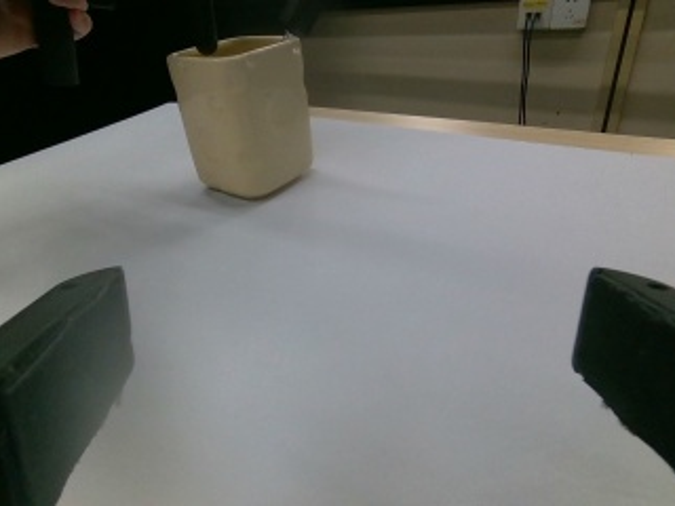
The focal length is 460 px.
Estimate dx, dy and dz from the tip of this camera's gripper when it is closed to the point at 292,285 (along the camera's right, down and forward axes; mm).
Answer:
(-28, 12, 150)

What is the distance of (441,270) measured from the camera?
26.1cm

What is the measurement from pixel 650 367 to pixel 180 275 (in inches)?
9.94

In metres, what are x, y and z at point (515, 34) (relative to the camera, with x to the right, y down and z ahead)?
(0.504, -0.620, 1.326)

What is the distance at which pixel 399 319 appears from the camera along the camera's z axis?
0.231m

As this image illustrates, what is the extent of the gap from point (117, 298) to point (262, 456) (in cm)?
11.7

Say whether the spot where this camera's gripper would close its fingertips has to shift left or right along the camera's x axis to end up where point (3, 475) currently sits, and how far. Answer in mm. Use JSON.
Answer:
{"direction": "left", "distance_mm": 43}

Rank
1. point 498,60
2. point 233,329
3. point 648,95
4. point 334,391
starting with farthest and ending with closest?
1. point 498,60
2. point 648,95
3. point 233,329
4. point 334,391

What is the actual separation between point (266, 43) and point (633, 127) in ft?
4.292

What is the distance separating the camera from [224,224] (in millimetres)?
332

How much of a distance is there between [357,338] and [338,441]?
0.186ft

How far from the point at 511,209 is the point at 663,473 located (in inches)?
7.26

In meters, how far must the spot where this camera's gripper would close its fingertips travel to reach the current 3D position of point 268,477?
0.096

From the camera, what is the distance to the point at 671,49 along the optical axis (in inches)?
46.67

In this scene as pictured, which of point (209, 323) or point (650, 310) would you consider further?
point (209, 323)

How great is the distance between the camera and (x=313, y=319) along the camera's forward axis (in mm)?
236

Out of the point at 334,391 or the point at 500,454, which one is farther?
the point at 334,391

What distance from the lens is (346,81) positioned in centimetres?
169.9

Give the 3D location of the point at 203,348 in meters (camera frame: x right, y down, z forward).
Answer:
(-0.067, 0.048, 0.224)

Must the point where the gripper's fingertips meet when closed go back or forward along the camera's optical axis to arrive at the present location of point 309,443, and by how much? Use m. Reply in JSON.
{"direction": "forward", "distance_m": 0.064}

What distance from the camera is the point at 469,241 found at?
284mm

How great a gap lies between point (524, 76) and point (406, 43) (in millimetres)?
395

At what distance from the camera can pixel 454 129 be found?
50.7 cm

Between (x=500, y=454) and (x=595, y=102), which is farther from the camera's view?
(x=595, y=102)

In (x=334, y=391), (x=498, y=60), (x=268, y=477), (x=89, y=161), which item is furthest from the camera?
(x=498, y=60)

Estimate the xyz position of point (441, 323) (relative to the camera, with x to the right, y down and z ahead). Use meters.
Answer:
(0.050, 0.034, 0.226)

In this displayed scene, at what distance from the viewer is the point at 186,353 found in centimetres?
22.3
